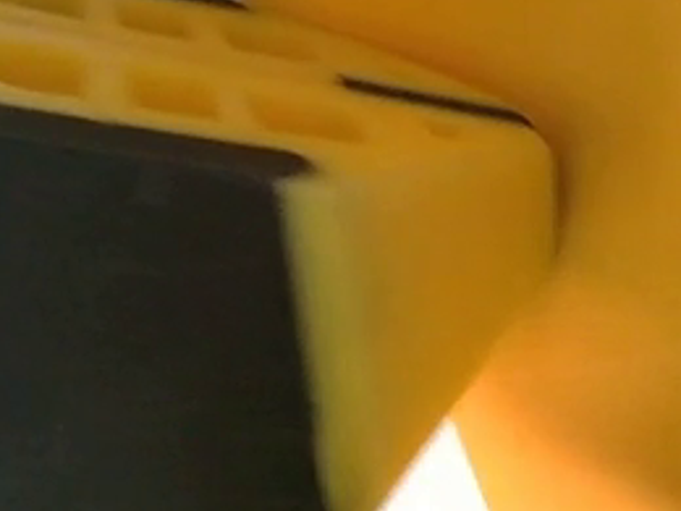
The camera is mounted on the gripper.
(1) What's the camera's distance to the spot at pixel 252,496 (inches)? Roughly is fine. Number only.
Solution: 3
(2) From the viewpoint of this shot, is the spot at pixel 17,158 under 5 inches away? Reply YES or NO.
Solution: YES
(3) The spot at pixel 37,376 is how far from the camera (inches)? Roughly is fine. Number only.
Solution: 3
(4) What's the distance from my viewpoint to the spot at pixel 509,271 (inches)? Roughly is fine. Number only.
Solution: 4
